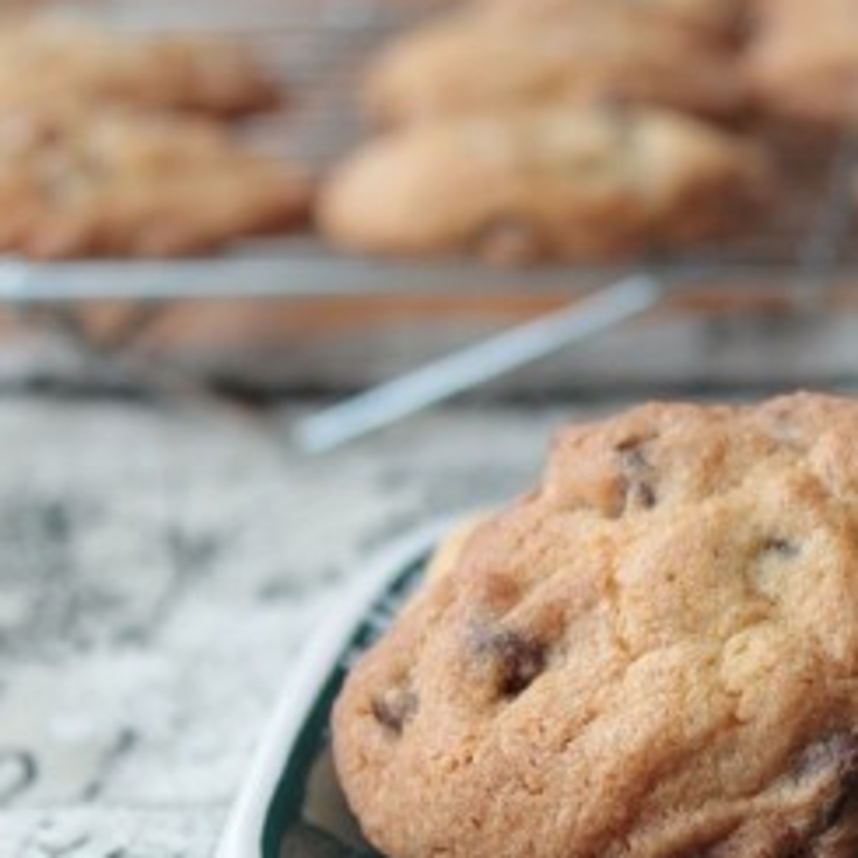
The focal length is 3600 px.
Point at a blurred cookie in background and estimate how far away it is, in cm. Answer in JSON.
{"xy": [544, 187], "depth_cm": 57.3}
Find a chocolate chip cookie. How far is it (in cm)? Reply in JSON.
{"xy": [691, 663], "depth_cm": 35.0}
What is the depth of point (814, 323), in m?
0.617
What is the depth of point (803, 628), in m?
0.350
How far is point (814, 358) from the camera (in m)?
0.603
